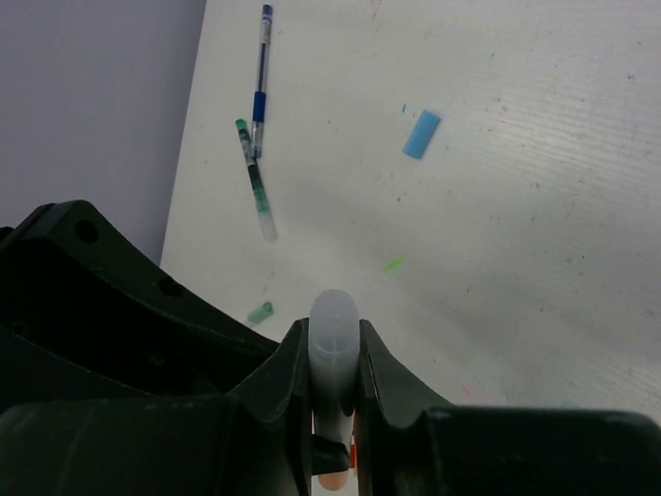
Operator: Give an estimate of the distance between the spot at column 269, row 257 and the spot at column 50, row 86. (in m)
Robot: 0.338
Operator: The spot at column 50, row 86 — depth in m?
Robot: 0.466
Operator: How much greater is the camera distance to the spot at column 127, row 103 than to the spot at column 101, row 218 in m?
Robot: 0.388
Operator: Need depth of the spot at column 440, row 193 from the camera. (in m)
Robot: 0.265
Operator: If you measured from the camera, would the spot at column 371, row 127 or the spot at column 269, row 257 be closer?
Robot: spot at column 371, row 127
